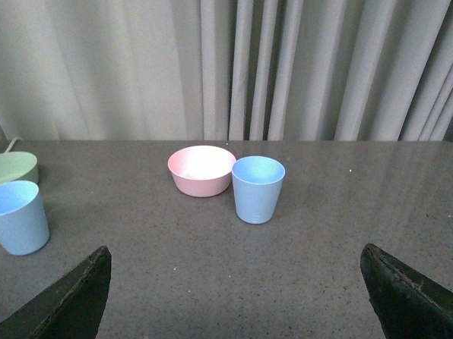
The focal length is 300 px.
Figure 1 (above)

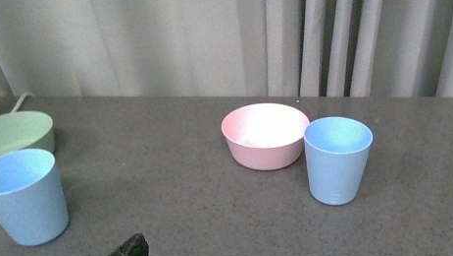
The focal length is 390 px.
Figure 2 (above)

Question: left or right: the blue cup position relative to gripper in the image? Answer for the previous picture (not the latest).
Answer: left

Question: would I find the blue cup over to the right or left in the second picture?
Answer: left

